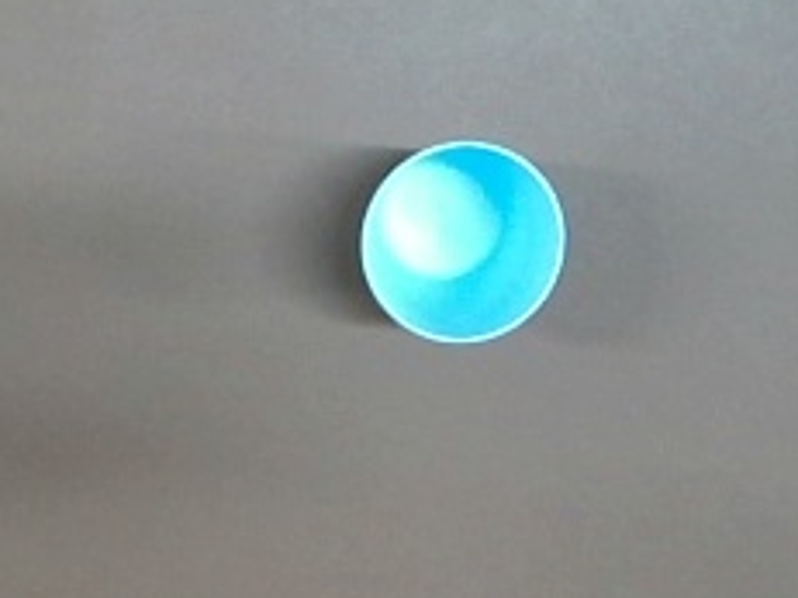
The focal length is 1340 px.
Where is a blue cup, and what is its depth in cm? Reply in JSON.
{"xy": [468, 222], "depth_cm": 56.5}
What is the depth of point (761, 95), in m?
0.562
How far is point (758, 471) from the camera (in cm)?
60.1
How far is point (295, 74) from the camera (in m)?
0.576
